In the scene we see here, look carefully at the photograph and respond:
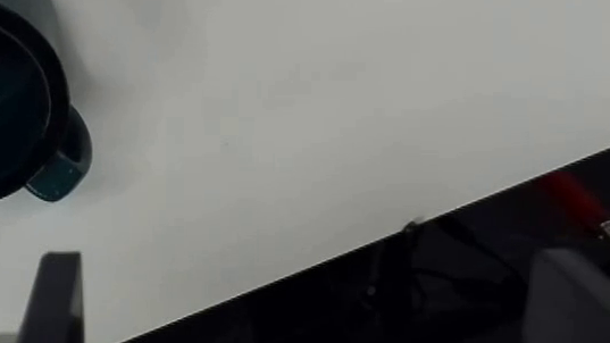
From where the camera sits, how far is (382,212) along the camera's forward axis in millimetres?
530

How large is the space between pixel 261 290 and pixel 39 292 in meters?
0.428

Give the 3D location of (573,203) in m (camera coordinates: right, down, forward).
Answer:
(0.202, 0.025, 0.692)

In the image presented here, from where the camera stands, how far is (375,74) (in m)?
0.479

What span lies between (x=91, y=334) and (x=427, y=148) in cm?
23.7

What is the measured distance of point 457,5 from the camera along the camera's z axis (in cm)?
47.2

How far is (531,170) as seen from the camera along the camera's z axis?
0.544 metres

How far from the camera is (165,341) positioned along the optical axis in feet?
2.117

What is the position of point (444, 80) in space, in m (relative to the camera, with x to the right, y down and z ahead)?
(0.076, -0.052, 0.493)

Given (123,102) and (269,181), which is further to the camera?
(269,181)

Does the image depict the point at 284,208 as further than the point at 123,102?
Yes

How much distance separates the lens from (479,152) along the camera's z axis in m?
0.526

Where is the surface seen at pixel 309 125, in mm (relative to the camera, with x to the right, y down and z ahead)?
(1, -26, 484)

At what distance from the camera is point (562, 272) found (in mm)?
158

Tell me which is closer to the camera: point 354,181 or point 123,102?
point 123,102

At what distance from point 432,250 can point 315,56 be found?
1.013 feet

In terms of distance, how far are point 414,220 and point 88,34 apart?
23.8 centimetres

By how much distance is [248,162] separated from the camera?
1.591ft

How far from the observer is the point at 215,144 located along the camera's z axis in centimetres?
47.3

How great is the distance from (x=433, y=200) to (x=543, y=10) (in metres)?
0.127

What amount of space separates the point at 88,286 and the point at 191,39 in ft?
0.559
